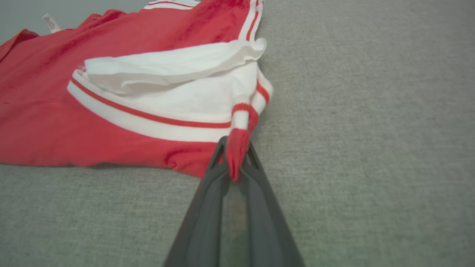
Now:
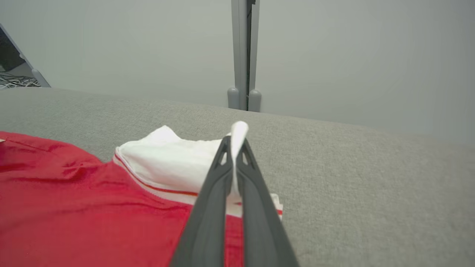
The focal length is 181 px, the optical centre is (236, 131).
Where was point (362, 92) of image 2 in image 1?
out of view
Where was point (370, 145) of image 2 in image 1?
out of view
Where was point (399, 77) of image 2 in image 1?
out of view
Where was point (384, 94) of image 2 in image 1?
out of view
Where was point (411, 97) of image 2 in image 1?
out of view
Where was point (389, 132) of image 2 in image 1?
out of view
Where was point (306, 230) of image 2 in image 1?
[272, 36]
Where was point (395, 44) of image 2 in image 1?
out of view
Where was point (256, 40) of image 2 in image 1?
out of view
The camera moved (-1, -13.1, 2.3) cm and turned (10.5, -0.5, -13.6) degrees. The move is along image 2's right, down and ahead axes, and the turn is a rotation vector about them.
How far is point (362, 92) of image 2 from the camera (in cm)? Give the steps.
In image 1: out of view, so can't triangulate
Depth by eye ≈ 46.4 cm
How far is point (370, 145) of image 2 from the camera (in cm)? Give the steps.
In image 1: out of view, so can't triangulate
Depth by eye ≈ 23.4 cm
